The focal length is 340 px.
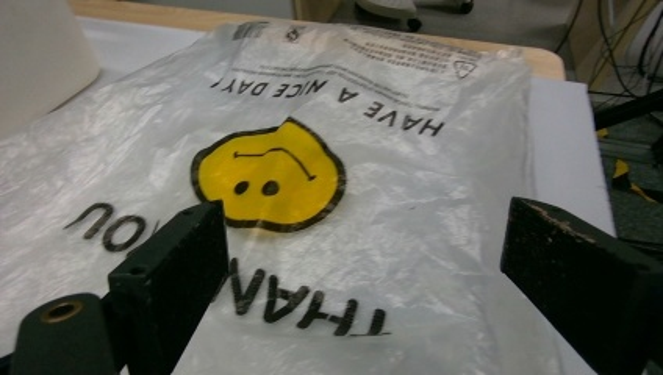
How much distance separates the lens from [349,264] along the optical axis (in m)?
0.19

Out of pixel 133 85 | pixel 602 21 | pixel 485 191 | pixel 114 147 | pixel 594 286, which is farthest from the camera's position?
pixel 602 21

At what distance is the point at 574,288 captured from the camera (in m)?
0.07

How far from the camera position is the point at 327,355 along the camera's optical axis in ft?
0.53

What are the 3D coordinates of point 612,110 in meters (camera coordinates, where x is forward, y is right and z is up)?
(0.988, 0.824, 0.226)

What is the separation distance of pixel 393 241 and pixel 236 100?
0.570ft

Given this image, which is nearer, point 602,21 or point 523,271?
point 523,271

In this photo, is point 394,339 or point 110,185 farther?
point 110,185

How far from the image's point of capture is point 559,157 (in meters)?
0.24

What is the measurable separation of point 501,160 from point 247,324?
191 millimetres

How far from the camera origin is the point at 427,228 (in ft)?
0.66

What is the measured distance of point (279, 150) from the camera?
0.23m

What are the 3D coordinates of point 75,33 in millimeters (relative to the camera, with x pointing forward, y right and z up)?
(299, -226, 136)

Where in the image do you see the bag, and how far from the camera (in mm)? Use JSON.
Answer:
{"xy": [313, 194], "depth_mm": 219}

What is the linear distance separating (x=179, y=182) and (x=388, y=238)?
149 millimetres

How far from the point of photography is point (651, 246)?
0.85 m

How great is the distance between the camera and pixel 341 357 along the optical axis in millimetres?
161

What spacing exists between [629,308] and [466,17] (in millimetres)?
1911
